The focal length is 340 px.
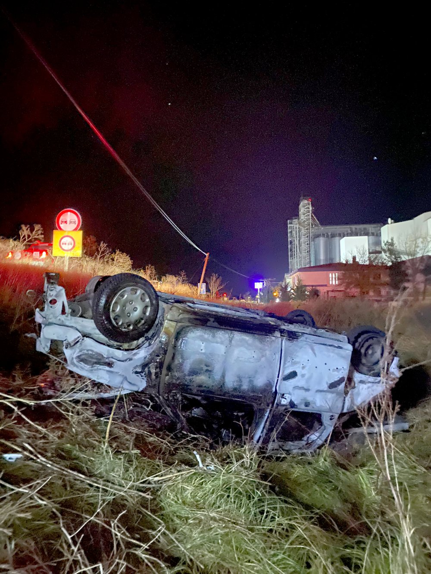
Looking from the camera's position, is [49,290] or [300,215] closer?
[49,290]

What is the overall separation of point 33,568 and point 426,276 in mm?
16062

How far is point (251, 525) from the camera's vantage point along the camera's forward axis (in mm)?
2002

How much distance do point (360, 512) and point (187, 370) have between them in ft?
5.25

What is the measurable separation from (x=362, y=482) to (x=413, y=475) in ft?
1.20

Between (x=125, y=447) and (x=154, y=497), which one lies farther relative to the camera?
(x=125, y=447)

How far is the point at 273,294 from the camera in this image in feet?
107

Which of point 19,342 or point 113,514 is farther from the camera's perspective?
point 19,342

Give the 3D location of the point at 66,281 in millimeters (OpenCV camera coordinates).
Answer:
(-3246, -112, 7418)

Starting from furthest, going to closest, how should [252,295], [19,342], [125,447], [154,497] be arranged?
[252,295]
[19,342]
[125,447]
[154,497]

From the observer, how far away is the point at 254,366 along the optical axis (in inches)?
120

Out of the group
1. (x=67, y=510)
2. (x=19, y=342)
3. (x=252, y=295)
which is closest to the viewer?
(x=67, y=510)

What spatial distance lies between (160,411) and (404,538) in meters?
2.18

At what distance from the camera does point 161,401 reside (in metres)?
3.05

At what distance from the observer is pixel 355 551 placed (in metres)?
1.82

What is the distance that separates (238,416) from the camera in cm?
308

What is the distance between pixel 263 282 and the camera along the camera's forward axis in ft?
123

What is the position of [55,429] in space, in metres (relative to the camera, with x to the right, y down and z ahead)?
(-1.24, 1.11, 2.65)

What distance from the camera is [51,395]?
3264 millimetres

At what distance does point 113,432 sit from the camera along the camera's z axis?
9.54ft

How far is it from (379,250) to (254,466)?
91.8 feet

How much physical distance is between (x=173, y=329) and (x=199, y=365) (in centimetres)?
39

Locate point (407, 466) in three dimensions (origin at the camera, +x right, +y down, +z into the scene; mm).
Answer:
(1471, 1380, 2621)
